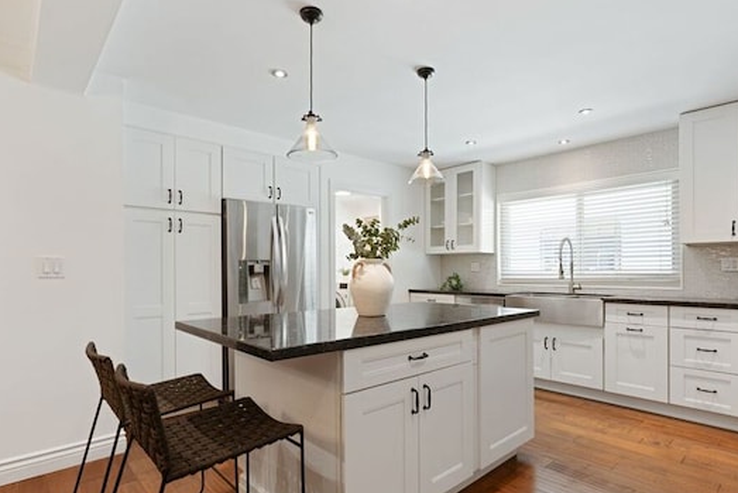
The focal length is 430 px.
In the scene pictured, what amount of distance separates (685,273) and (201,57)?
4109mm

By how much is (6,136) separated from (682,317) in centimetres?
460

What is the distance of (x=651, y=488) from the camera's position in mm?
2198

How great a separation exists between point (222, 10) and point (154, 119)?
157 centimetres

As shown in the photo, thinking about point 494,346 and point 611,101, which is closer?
point 494,346

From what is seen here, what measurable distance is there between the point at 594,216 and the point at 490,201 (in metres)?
1.14

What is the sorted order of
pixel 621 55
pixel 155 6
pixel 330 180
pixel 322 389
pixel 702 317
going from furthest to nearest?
pixel 330 180
pixel 702 317
pixel 621 55
pixel 155 6
pixel 322 389

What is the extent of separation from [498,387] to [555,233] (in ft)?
9.09

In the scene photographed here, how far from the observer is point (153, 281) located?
130 inches

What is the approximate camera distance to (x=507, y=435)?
2.37 meters

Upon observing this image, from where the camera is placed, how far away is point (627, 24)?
7.38ft

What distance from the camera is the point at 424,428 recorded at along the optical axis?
1.88 meters

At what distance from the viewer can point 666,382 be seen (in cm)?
328

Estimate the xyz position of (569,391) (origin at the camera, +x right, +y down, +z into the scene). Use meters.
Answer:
(1.85, 1.34, 3.92)

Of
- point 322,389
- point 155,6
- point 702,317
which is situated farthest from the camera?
point 702,317

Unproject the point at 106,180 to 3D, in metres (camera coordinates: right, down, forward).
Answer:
(-1.66, -0.41, 2.75)

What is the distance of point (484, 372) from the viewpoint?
223 cm

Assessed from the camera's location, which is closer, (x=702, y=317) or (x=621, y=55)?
(x=621, y=55)

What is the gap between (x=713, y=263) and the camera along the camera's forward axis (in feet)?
11.7

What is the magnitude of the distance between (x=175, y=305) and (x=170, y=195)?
0.87m

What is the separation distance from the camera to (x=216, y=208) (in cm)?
368

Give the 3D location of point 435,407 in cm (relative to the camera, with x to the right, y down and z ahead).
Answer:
(30, 74, 194)

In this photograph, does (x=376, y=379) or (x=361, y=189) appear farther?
(x=361, y=189)
